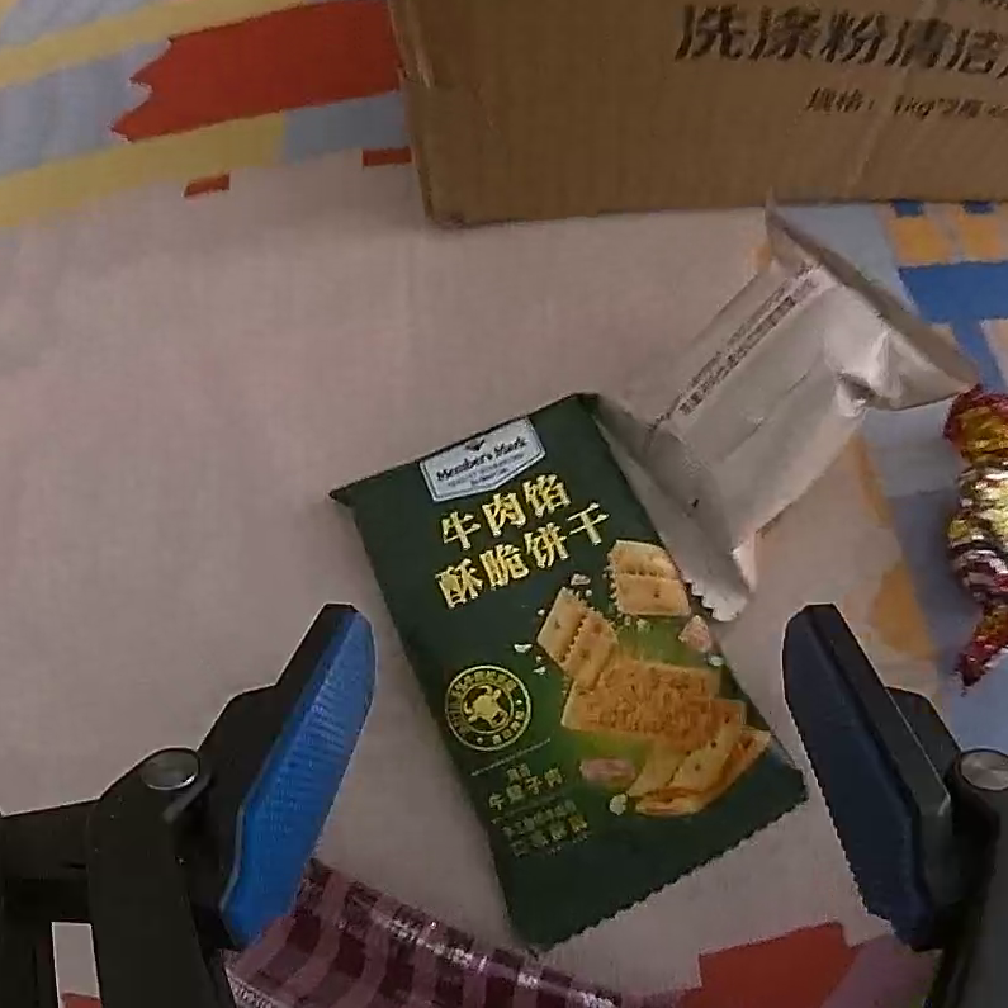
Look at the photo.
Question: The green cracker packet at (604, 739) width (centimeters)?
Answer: roughly 4.7 centimeters

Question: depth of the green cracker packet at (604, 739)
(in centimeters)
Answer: roughly 11.5 centimeters

